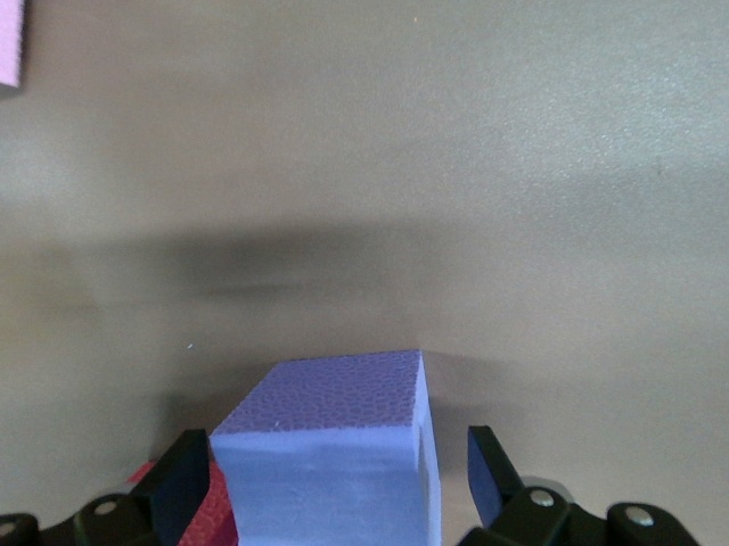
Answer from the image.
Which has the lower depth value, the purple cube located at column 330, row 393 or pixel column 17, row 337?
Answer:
the purple cube located at column 330, row 393
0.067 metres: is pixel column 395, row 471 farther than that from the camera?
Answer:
yes
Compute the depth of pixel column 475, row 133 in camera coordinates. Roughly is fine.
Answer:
0.16 metres
